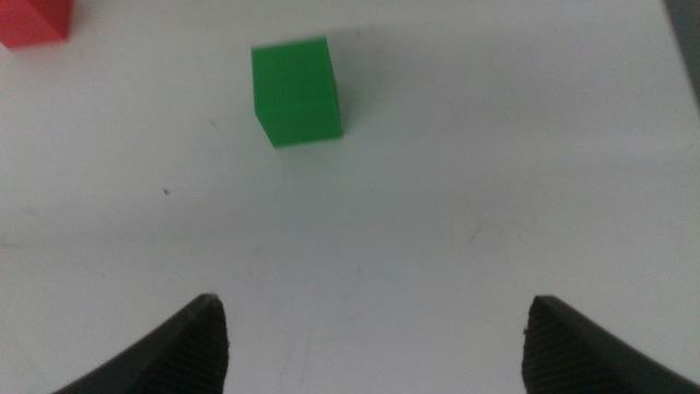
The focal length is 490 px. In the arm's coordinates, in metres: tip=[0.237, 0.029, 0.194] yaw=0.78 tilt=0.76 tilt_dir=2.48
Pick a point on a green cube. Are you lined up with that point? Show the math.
Green cube: at (295, 92)
Spot straight below the gripper: (397, 374)
Offset right in the picture ~ -0.060 m
Offset up in the picture ~ 0.167 m
Picture right, in the arm's axes = (cos(yaw), sin(yaw)) = (cos(0.78), sin(0.78)) = (0.711, 0.703)
Picture up, in the arm's axes = (-sin(yaw), cos(yaw)) = (-0.703, 0.711)
Move = offset right * picture right + offset up * picture up = -0.060 * (0.711, 0.703) + 0.167 * (-0.703, 0.711) = (-0.160, 0.077) m
Target = tip + move = (0.237, 0.029) + (-0.160, 0.077) = (0.077, 0.106) m
Distance to move = sqrt((-0.160)**2 + 0.077**2) = 0.178 m
Lined up (within 0.02 m)? 0.178 >= 0.02, so no
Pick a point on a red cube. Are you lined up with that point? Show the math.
Red cube: at (35, 22)
Spot straight below the gripper: (397, 374)
Offset right in the picture ~ -0.273 m
Offset up in the picture ~ 0.253 m
Picture right, in the arm's axes = (cos(yaw), sin(yaw)) = (cos(0.78), sin(0.78)) = (0.711, 0.703)
Picture up, in the arm's axes = (-sin(yaw), cos(yaw)) = (-0.703, 0.711)
Move = offset right * picture right + offset up * picture up = -0.273 * (0.711, 0.703) + 0.253 * (-0.703, 0.711) = (-0.372, -0.012) m
Target = tip + move = (0.237, 0.029) + (-0.372, -0.012) = (-0.135, 0.017) m
Distance to move = sqrt((-0.372)**2 + (-0.012)**2) = 0.372 m
Lined up (within 0.02 m)? 0.372 >= 0.02, so no
